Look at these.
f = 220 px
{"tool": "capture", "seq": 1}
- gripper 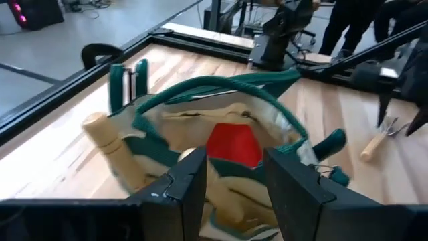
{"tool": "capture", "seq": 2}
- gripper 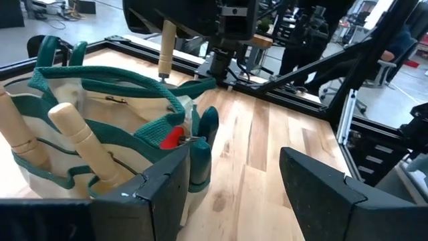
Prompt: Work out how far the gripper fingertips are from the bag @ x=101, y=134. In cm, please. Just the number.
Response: 10.4

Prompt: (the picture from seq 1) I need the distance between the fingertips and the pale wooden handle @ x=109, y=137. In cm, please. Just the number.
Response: 9.4

